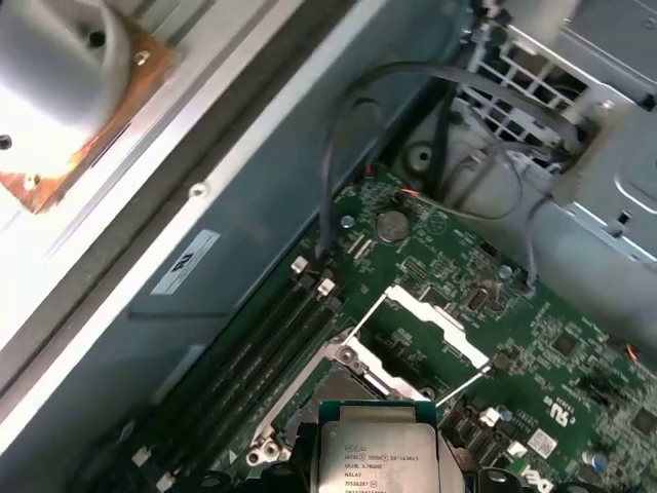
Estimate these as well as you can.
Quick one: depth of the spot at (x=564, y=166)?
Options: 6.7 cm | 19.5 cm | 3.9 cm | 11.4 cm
19.5 cm
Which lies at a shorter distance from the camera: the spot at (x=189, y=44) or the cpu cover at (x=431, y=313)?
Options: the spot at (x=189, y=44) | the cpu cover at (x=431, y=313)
the cpu cover at (x=431, y=313)
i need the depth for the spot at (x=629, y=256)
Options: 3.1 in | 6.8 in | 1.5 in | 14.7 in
6.8 in
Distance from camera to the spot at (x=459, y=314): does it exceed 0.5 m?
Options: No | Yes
No
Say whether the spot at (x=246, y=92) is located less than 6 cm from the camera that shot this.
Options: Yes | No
No
